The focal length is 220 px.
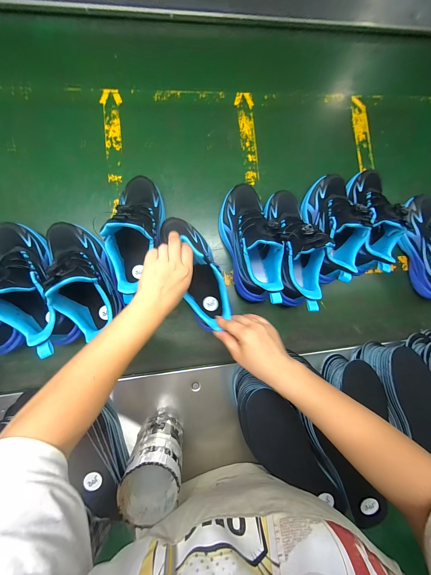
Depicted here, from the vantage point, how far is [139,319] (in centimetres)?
27.7

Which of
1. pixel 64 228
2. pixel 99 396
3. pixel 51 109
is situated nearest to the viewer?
pixel 99 396

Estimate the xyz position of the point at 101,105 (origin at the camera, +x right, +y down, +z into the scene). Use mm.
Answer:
(-250, -398, 478)

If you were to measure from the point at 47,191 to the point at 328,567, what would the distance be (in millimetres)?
647

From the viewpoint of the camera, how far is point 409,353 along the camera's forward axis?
42.3 cm

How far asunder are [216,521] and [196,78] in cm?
91.9

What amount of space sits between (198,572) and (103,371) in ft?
0.592

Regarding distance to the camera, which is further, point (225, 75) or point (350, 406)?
point (225, 75)

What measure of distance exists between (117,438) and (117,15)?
893mm

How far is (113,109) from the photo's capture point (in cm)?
48.1

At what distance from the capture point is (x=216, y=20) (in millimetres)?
550

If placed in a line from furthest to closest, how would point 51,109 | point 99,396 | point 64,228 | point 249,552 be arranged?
point 51,109
point 64,228
point 99,396
point 249,552

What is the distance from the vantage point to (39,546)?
153 mm

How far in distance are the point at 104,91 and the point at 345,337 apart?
2.525ft

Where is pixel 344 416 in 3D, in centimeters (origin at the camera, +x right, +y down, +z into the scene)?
(14.5, 14.5, 24.4)

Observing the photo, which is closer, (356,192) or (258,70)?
(356,192)

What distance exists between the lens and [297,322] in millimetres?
488

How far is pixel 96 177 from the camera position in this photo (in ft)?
1.504

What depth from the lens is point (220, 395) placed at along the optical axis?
1.819 ft

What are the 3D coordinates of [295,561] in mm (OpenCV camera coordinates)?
(63, 214, 170)

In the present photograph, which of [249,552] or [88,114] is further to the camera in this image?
[88,114]

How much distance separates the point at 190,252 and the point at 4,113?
1.714ft

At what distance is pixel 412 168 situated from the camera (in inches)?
21.96
